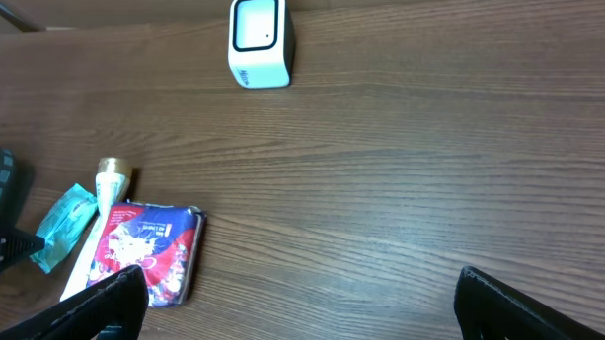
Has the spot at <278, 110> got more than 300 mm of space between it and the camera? yep
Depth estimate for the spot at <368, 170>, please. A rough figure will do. 423 mm
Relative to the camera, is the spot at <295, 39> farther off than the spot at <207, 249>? yep
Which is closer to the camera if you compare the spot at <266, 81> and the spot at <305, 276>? the spot at <305, 276>
